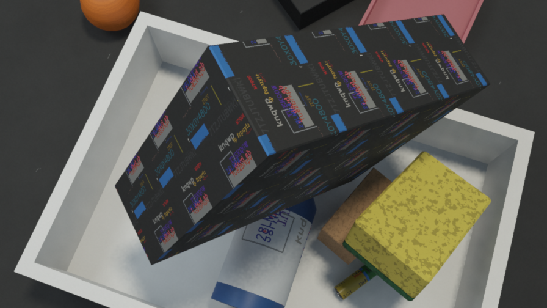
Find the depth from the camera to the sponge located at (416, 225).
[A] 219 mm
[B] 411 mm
[B]
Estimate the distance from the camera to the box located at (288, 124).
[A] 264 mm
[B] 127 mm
[A]
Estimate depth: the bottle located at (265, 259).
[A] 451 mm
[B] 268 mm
[A]
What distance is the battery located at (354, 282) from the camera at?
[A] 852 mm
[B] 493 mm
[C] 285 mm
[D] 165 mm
[B]
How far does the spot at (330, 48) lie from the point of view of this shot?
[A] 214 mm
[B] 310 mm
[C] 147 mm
[B]
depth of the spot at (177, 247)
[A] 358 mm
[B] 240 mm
[A]
